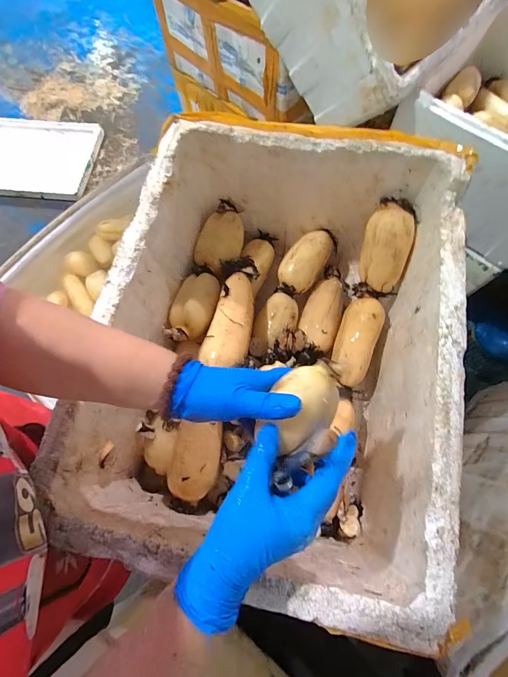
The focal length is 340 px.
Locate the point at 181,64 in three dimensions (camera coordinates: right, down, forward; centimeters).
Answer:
(-27.8, -105.2, 129.4)

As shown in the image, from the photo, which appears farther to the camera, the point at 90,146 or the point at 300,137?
the point at 90,146

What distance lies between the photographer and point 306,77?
34.23 inches

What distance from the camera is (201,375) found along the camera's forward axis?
312 mm

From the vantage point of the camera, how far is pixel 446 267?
0.43 metres

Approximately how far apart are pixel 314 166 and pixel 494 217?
61.8 cm

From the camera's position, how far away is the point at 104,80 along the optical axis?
202.8 cm

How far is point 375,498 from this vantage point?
1.668 feet

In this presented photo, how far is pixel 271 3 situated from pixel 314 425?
1.00 metres

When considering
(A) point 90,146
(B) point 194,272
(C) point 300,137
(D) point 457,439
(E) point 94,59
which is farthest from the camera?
(E) point 94,59

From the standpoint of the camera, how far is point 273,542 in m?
0.27

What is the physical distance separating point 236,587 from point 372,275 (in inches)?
19.41

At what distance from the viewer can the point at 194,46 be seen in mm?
1165

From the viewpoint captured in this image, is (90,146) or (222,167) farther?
(90,146)

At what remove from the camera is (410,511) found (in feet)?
1.25

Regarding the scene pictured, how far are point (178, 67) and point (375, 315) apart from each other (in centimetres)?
137.2

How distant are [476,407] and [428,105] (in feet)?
2.65

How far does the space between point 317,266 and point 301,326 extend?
12.0 centimetres

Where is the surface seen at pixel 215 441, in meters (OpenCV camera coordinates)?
(-0.058, 0.154, 0.506)

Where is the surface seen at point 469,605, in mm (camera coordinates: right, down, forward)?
(337, 418, 527)

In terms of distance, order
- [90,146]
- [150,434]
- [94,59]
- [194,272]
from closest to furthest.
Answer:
[150,434] → [194,272] → [90,146] → [94,59]

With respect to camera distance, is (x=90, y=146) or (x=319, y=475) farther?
(x=90, y=146)

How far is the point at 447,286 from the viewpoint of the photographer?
420mm
